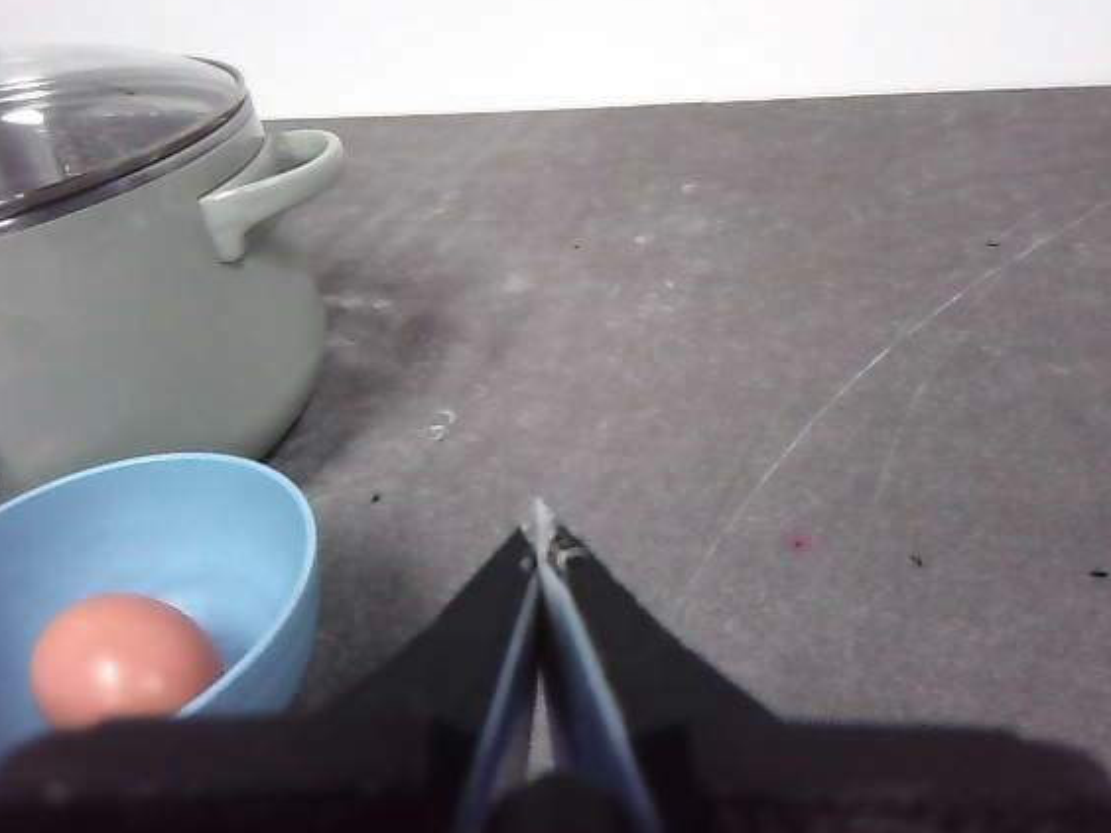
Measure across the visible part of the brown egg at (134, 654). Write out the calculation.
Physical span ≈ 4.8 cm
Edges: (31, 670), (210, 643)
Span in pixels = √((210 - 31)² + (670 - 643)²) = 181 px
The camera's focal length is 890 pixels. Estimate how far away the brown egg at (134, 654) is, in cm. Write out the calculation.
Depth = focal length · physical span / span in pixels = 890 · 4.8 / 181 = 23.6 cm
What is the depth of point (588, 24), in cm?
73.7
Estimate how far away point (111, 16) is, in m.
0.834
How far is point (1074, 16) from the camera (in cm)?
64.6
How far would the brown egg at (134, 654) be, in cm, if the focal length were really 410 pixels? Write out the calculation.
Depth = focal length · physical span / span in pixels = 410 · 4.8 / 181 = 10.9 cm
